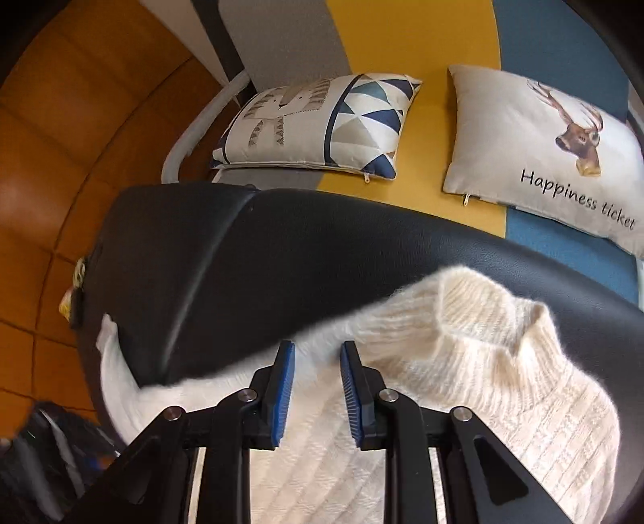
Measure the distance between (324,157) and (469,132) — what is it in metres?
0.281

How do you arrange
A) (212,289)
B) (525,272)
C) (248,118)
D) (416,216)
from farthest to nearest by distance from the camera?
(248,118)
(212,289)
(416,216)
(525,272)

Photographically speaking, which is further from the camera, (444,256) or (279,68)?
(279,68)

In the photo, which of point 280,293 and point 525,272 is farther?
point 280,293

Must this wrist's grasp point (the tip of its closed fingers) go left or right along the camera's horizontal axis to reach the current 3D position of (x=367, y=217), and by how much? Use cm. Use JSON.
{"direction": "right", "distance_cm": 4.3}

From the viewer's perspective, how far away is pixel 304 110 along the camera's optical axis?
43.1cm

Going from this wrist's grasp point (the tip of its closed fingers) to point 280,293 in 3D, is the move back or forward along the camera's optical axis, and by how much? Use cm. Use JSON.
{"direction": "forward", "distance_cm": 8.5}

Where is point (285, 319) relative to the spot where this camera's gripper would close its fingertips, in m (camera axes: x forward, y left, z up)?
(0.074, 0.027, 0.003)

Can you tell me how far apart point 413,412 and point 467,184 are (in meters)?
0.410

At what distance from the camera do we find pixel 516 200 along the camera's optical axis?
295mm

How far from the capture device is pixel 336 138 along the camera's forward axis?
405mm

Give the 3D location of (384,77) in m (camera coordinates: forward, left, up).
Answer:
(0.388, -0.148, 0.438)

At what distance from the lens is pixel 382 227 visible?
0.198 metres

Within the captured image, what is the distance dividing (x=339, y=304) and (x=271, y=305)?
6.2 centimetres

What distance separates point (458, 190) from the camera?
0.354 metres

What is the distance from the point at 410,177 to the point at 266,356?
0.395m

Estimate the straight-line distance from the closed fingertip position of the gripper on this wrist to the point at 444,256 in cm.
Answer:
11.8

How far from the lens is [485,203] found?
33.7 centimetres

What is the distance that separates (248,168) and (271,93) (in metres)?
0.219

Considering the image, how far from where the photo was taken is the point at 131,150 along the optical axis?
72.7 centimetres

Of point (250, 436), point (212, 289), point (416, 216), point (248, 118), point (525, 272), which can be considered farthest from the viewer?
point (248, 118)

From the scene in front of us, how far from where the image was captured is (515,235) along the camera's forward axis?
0.303 meters

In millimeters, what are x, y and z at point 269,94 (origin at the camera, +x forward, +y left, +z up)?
(506, 125, 487)

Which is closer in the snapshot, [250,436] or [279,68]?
[250,436]

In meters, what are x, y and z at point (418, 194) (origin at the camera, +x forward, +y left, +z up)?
(0.392, -0.179, 0.150)

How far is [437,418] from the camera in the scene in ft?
0.212

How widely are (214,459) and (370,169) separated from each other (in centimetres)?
44.3
